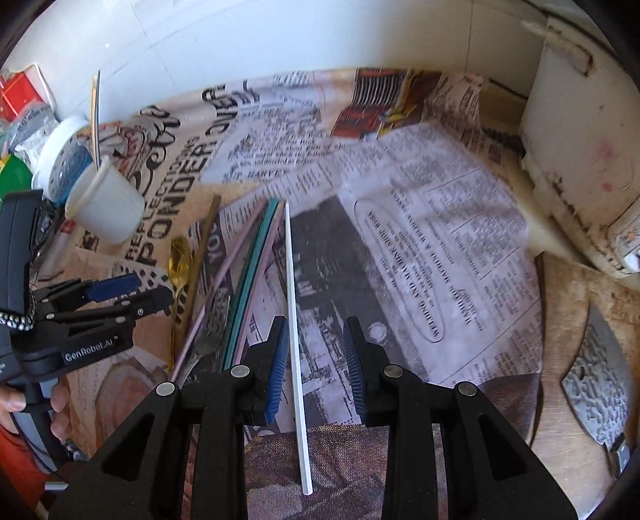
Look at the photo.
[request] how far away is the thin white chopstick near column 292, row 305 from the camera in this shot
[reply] 17.9 centimetres
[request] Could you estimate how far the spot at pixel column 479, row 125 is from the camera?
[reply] 19.1 centimetres
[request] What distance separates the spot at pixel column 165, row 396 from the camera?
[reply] 5.8 centimetres
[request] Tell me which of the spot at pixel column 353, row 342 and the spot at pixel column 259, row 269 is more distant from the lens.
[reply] the spot at pixel column 259, row 269
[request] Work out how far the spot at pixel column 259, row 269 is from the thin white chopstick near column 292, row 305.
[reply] 4.3 centimetres
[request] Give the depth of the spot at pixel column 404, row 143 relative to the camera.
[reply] 23.4 centimetres
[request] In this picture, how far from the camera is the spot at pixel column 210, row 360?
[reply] 17.7 centimetres
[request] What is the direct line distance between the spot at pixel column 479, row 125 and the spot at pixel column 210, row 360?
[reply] 35.0 centimetres
